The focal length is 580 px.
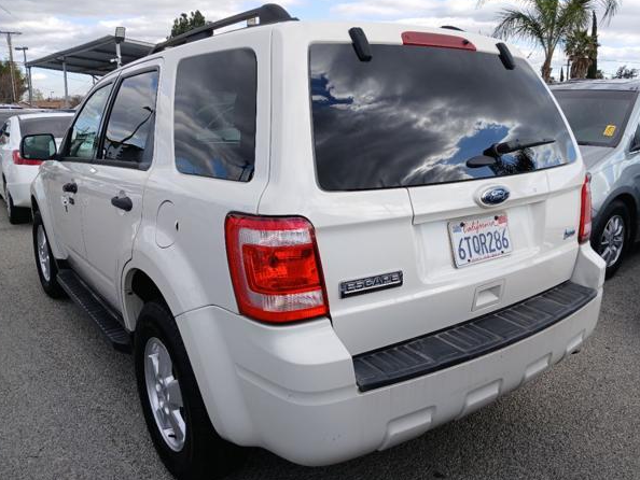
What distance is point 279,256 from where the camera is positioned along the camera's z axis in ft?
6.43

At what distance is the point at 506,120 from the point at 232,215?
1.32m

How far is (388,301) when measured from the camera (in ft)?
6.94

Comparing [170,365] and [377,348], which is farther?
[170,365]

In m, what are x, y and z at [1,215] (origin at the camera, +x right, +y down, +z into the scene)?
(-5.17, -0.39, 9.52)

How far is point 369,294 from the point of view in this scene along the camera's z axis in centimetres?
207

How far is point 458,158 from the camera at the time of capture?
233cm

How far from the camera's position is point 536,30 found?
43.3 ft

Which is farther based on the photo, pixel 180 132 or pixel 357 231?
pixel 180 132

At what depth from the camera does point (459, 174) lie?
2.31 m

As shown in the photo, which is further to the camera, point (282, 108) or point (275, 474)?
point (275, 474)

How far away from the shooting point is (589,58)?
14.9m

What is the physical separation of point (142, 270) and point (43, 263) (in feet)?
10.2

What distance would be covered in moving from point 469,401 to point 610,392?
5.17 ft

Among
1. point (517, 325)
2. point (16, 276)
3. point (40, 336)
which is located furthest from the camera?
point (16, 276)

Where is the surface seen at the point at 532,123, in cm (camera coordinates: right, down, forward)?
(99, -54, 268)

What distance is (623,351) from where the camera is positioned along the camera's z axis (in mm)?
3897

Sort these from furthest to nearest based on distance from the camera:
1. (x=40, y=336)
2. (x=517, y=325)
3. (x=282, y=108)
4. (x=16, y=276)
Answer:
(x=16, y=276) → (x=40, y=336) → (x=517, y=325) → (x=282, y=108)

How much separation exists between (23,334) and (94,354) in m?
0.80

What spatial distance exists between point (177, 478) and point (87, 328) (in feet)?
7.31

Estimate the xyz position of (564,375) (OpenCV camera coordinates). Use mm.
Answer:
(1501, 831, 3559)

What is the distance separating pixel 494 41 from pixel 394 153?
99 cm

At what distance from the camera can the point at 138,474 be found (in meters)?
2.73
